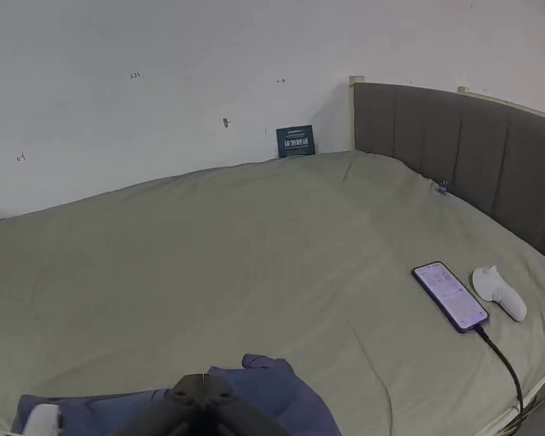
Prompt: does the surface at 334,128 exceed 3000 millimetres in distance from the camera
Response: no

Prompt: How much distance separates the camera from the surface at 400,429, in mm? Tell me briefly.
Response: Roughly 262 millimetres.

Prompt: Quick one: depth of the surface at 61,234, in mm? Answer in a sentence.
Response: I'd say 728 millimetres.

Prompt: How far does the surface at 57,151 lie from the point of view of this shot, in mm? Answer in a sentence.
Response: That's 1013 millimetres.

Prompt: how far away is the surface at 1,349 from the camera in this shot
Answer in mm. Answer in a sentence.
Response: It's 320 millimetres away.

